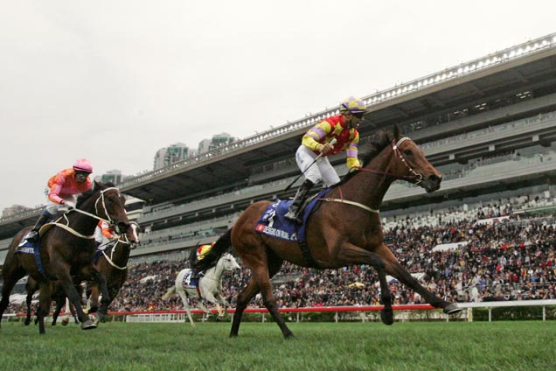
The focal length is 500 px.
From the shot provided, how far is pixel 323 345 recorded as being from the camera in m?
5.06

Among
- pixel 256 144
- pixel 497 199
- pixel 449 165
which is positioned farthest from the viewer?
pixel 256 144

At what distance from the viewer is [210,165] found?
5378 centimetres

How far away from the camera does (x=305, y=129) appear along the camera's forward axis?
43.1 meters

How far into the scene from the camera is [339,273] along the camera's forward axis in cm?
2741

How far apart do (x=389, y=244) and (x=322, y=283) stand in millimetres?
5897

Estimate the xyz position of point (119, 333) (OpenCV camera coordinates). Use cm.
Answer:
(-271, 253, 850)

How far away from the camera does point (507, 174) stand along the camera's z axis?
30125mm

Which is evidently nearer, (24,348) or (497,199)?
(24,348)

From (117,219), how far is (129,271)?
49387 mm

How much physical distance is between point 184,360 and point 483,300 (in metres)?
17.1

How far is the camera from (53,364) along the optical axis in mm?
4145

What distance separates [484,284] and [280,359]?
18627 mm

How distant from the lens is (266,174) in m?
51.0

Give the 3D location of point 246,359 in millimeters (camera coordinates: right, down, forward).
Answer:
(-263, 1431, 4105)

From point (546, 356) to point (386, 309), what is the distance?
217cm

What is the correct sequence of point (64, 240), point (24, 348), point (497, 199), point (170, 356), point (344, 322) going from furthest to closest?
1. point (497, 199)
2. point (344, 322)
3. point (64, 240)
4. point (24, 348)
5. point (170, 356)

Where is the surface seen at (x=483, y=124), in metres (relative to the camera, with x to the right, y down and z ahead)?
(14.60, -4.31, 35.31)

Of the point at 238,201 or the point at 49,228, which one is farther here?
the point at 238,201

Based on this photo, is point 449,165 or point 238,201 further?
point 238,201

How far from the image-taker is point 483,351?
402 centimetres

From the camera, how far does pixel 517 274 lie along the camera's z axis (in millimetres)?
21156

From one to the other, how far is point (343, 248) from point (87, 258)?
16.3 feet
